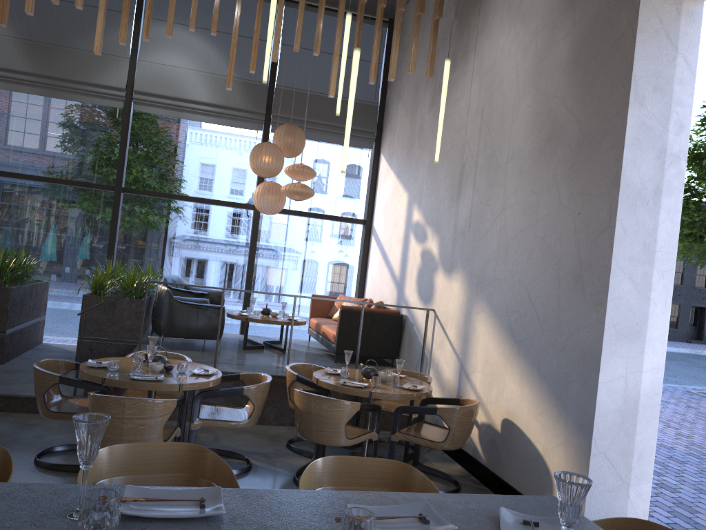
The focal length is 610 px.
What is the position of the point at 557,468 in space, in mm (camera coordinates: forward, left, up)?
(4353, -1455, -1446)

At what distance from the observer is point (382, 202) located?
951cm

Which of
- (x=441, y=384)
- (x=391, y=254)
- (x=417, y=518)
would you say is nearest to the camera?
(x=417, y=518)

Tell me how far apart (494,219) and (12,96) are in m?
7.32

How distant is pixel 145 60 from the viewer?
9146 mm

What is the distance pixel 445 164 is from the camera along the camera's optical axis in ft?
23.3

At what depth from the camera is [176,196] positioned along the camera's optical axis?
932 centimetres

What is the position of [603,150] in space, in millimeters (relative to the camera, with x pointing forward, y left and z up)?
(4245, -1740, 797)

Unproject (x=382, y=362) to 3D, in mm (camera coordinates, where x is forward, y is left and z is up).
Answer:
(8238, -395, -1315)

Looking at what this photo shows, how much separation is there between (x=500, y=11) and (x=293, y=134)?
11.0ft

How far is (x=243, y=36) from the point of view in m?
9.49

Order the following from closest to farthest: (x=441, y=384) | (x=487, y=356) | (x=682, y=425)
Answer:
(x=487, y=356), (x=441, y=384), (x=682, y=425)

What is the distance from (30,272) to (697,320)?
33356 mm

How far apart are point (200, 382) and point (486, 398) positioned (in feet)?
8.28

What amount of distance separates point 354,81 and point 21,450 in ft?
13.1

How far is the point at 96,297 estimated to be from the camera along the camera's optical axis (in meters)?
7.33

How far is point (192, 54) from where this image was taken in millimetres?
9313

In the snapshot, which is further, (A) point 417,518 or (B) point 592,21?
(B) point 592,21

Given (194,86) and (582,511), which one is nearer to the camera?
(582,511)

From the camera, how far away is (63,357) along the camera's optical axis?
797cm

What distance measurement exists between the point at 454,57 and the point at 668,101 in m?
3.51

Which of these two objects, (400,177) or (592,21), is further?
(400,177)

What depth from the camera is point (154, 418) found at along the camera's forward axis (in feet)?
13.1
